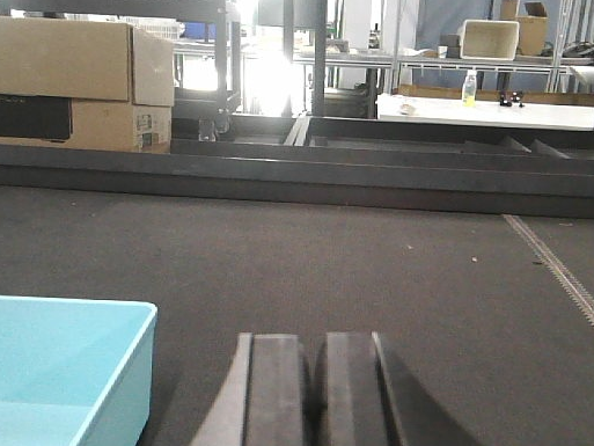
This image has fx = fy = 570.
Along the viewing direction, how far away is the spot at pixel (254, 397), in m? Approximately 0.092 meters
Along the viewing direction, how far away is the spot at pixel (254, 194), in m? Approximately 1.038 meters
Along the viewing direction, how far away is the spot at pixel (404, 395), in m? Approximately 0.093 meters
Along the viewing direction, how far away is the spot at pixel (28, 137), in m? Approximately 1.029 meters
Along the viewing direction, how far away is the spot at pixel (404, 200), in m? Approximately 1.031 meters
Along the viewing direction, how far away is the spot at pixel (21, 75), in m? Approximately 0.998 meters
